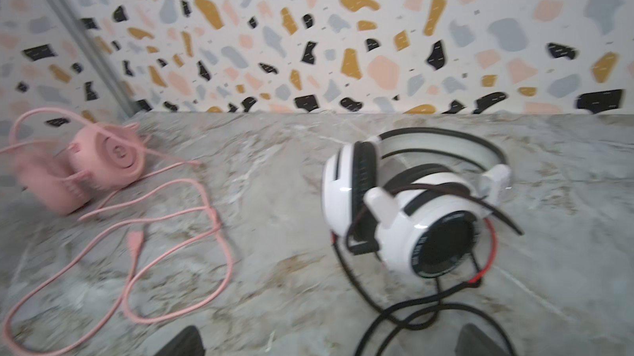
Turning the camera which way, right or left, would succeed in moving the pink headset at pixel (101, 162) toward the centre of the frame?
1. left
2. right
1.
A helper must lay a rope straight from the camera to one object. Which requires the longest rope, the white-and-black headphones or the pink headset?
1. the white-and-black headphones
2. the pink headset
2.
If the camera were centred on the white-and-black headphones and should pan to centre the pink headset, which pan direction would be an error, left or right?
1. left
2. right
2.
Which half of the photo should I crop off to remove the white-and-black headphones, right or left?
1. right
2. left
1.
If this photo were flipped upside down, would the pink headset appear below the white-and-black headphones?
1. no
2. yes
2.
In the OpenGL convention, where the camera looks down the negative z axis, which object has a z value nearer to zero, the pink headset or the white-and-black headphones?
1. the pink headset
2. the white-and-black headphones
2.
